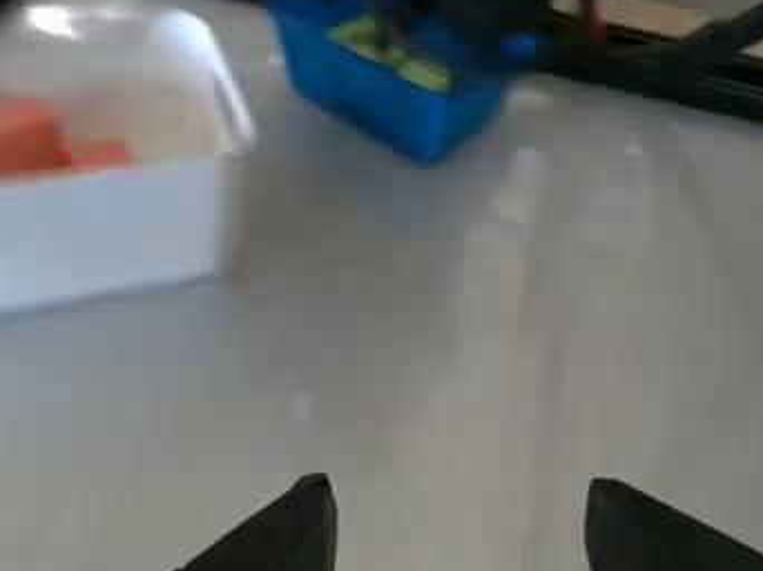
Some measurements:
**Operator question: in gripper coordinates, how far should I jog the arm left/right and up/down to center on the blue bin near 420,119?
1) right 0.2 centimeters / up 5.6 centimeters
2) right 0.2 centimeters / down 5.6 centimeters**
1) right 0.2 centimeters / up 5.6 centimeters

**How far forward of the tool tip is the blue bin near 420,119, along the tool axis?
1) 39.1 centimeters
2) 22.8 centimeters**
1) 39.1 centimeters

